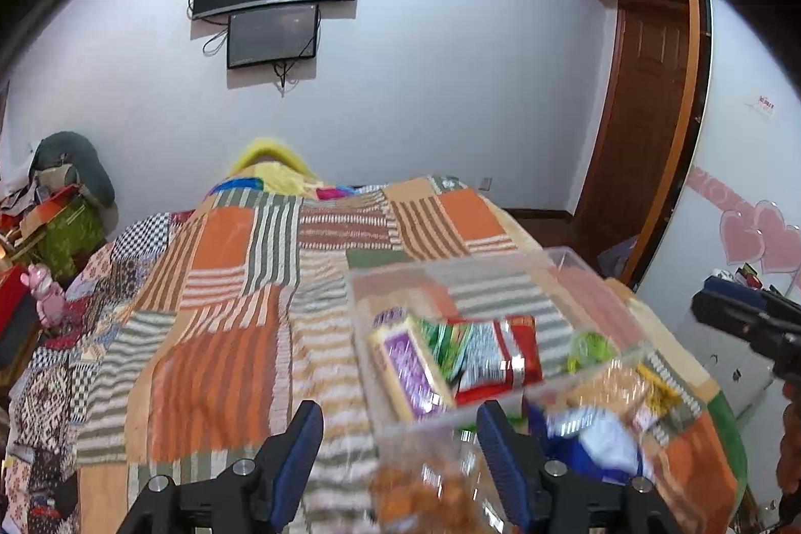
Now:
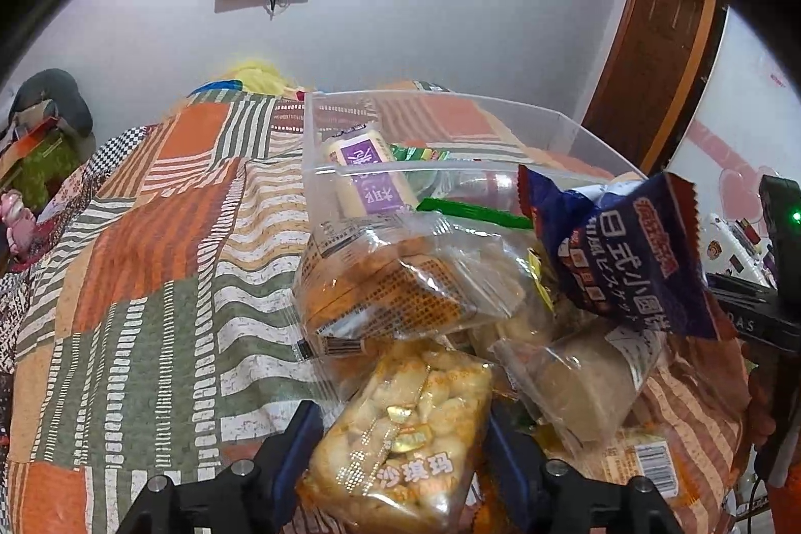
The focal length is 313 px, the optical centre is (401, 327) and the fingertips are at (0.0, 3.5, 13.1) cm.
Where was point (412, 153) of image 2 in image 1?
[443, 335]
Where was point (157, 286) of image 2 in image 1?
[237, 445]
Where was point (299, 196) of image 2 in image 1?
[347, 367]
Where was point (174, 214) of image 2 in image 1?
[231, 366]
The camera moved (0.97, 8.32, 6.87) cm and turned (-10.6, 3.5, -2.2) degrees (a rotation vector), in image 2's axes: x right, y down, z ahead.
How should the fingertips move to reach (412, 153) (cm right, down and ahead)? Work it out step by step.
Match in image 1: (443, 335)
Lens distortion: too large to triangulate
Estimated depth ≈ 20.7 cm
Right of the camera ≈ 0.8 cm
Down from the camera ≈ -12.9 cm
From the fingertips = (right, down, depth) − fingertips = (0.8, -12.9, 20.7) − (0.0, 3.5, 13.1) = (0.8, -16.4, 7.6) cm
If I closed now, would that point be between the fingertips? no
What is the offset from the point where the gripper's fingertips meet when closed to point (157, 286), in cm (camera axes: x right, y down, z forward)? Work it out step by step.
Match in image 1: (237, 445)
Lens distortion: too large to triangulate
Estimated depth ≈ 17.0 cm
Right of the camera ≈ -17.2 cm
Down from the camera ≈ -2.8 cm
From the fingertips = (right, down, depth) − fingertips = (-17.2, -2.8, 17.0) − (0.0, 3.5, 13.1) = (-17.2, -6.3, 3.9) cm
If I closed now, would that point be between the fingertips? no
